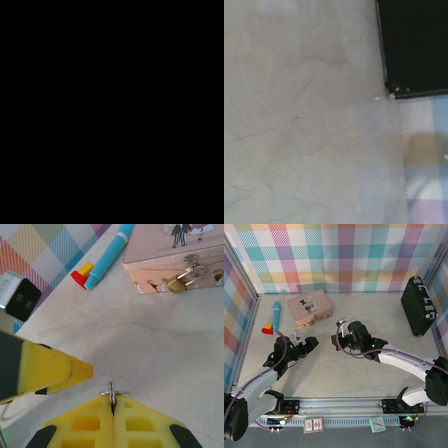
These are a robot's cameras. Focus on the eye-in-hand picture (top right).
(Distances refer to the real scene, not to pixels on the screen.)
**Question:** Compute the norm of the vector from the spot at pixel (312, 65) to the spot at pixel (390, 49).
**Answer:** 0.332 meters

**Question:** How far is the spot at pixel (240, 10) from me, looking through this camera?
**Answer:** 0.266 meters

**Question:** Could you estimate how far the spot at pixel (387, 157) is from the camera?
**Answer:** 0.637 meters

